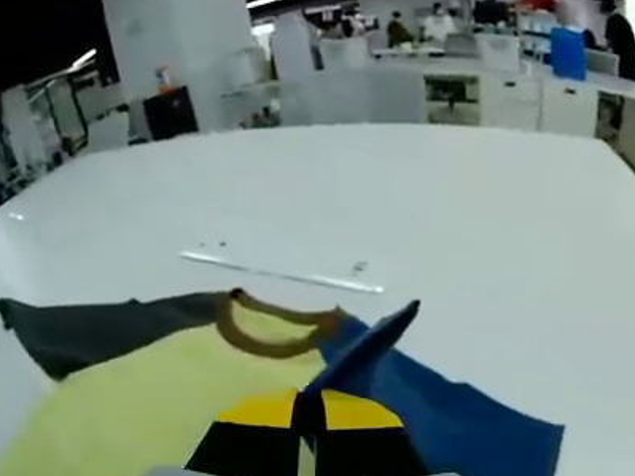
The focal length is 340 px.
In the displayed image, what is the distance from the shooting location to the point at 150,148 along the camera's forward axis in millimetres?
1154

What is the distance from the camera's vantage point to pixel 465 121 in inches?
115.88

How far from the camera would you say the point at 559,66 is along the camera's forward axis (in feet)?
5.311

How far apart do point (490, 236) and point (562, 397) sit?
0.227m

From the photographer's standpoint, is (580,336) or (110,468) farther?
(580,336)

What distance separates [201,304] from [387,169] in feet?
1.321

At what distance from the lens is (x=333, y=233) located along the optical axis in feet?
1.464

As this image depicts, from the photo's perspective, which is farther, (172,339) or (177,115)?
(177,115)

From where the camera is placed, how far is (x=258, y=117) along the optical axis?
2.905m

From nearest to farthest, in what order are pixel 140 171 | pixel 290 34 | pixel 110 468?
pixel 110 468, pixel 140 171, pixel 290 34

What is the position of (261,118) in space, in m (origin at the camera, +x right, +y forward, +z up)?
(-0.498, 2.906, 1.086)

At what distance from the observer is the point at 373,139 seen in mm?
754

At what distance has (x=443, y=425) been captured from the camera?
0.666 ft

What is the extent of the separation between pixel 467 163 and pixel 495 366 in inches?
16.94

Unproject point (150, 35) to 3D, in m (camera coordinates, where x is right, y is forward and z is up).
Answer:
(-1.515, 2.420, 1.869)

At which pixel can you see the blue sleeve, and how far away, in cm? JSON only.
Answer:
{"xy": [451, 422], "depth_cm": 20.4}

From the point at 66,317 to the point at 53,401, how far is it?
6.05 inches

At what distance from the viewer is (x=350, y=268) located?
1.240ft
